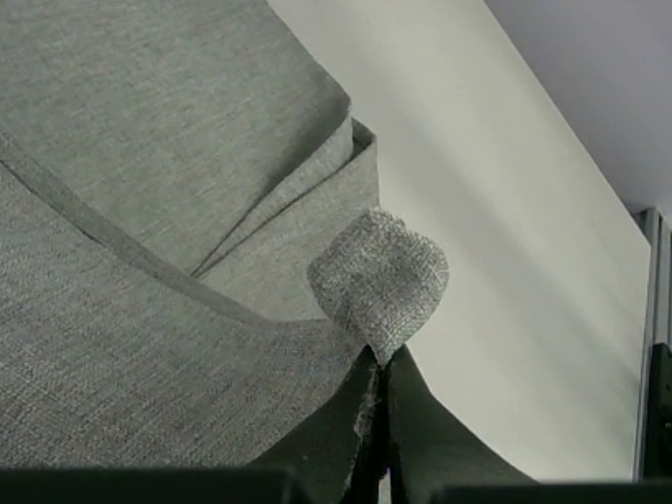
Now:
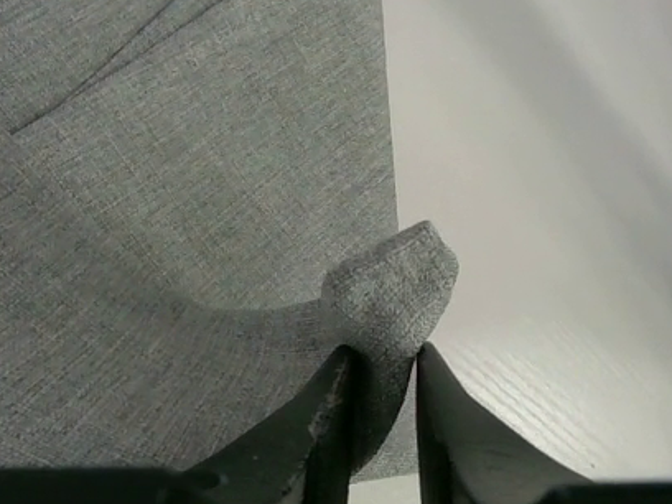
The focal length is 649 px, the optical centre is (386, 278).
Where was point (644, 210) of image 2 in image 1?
[575, 354]
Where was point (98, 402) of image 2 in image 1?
hidden
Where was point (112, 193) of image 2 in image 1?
[212, 345]
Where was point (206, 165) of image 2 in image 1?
[268, 326]
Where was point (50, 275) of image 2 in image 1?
[177, 401]
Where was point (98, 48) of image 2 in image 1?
[202, 248]
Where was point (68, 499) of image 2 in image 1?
on the gripper
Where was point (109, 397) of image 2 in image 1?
hidden
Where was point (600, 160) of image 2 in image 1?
[538, 315]
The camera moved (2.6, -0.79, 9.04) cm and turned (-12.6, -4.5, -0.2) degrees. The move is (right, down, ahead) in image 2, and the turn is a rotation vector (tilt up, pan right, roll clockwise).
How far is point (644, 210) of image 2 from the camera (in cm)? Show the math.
Match in image 1: (575, 354)
Lens distortion: small
Corrected for the turn = (575, 354) rotated by (12.6, 4.5, 0.2) degrees = (631, 212)
Parallax in x = 631 - 644 = -13 px
Pixels from centre = 631 - 386 = 245 px
Depth = (focal length * move right - pixels from centre * move ahead) / parallax = (649 * 2.6 - 245 * 9.04) / (-13) = (1687.4 - 2214.8) / (-13) = -527.4 / (-13) = 40.6 cm
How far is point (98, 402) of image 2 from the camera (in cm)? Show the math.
Match in image 1: hidden, so can't triangulate
Depth: about 16.3 cm
